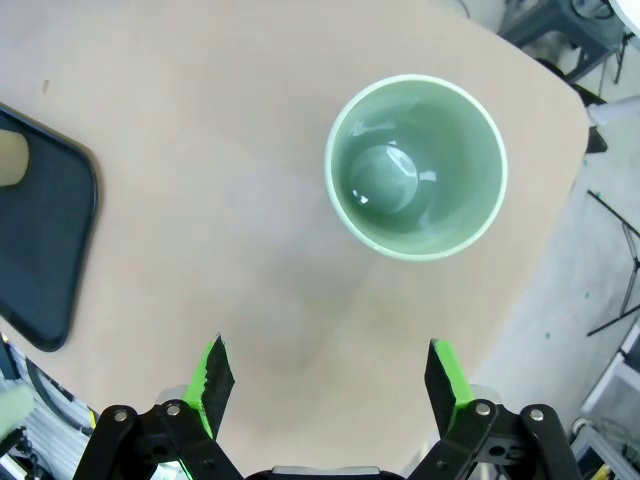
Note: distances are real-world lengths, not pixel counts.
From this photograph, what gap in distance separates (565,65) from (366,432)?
1418 millimetres

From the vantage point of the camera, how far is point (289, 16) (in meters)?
0.296

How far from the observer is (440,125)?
8.07 inches

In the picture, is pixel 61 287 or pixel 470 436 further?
pixel 61 287

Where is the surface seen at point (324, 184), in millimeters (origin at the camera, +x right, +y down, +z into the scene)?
(-1, -58, 320)

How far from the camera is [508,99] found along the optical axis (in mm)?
298

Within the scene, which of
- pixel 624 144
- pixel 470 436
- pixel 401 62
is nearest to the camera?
pixel 470 436

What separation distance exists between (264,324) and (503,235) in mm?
246

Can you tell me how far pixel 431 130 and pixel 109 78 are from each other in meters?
0.332

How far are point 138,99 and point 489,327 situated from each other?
0.424m

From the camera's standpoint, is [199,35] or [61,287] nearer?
[199,35]

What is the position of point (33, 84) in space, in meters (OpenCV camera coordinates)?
(-0.367, -0.208, 0.315)

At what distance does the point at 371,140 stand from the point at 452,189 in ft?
0.287

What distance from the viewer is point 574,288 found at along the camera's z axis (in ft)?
3.983

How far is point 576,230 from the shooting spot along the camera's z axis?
117.6cm

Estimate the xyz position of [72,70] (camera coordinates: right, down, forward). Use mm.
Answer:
(-293, -208, 311)

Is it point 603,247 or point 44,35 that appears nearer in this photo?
point 44,35

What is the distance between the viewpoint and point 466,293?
32.9 cm

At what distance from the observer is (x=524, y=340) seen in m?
1.259

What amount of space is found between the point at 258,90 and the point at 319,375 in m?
0.281

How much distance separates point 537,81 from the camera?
29.2cm

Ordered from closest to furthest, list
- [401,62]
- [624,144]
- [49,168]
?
1. [401,62]
2. [49,168]
3. [624,144]

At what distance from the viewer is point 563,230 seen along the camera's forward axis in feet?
3.868
